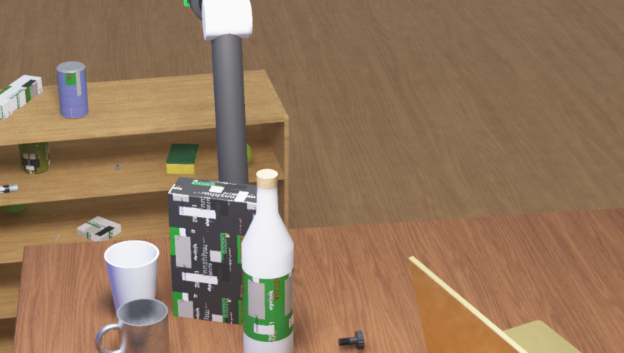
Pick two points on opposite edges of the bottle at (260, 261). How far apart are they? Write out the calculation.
Physical size: about 7.4 cm
Endpoints: (242, 261), (293, 261)
Size in the image = 293 - 242 = 51 px
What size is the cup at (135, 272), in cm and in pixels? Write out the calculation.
Physical size: about 7.6 cm
Endpoints: (109, 278), (157, 268)
Size in the image = sqrt((157 - 109)^2 + (278 - 268)^2) = 49 px
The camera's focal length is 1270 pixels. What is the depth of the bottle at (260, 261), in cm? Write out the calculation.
Depth = focal length * physical size / size in the image = 1270 * 7.4 / 51 = 184.3 cm
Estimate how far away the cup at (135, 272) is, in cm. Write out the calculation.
Depth = focal length * physical size / size in the image = 1270 * 7.6 / 49 = 197.0 cm
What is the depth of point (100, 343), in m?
1.864
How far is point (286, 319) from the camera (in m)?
1.881
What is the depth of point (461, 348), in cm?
177.7
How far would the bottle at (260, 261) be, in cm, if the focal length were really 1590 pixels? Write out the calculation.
Depth = focal length * physical size / size in the image = 1590 * 7.4 / 51 = 230.7 cm
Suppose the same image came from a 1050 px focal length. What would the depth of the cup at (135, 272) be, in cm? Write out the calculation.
Depth = focal length * physical size / size in the image = 1050 * 7.6 / 49 = 162.9 cm
